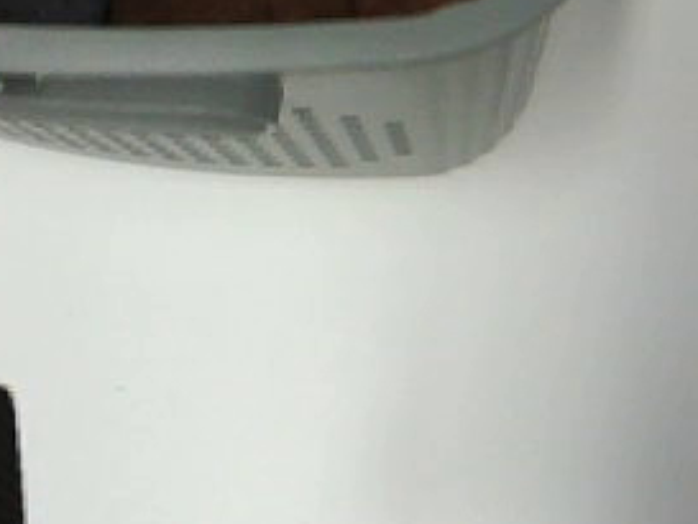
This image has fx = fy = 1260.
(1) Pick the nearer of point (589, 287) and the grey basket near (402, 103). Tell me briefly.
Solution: The grey basket near (402, 103) is closer to the camera.
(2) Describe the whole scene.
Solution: Part of a grey slotted basket is at the top, with something dark and something reddish-brown showing inside it. It sits on a plain white surface that is mostly empty. A black object pokes in at the lower left edge.
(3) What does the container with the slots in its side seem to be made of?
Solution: Grey plastic
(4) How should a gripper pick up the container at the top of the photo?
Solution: Grip it firmly by the rim or the side handle and keep it level so nothing inside spills out.
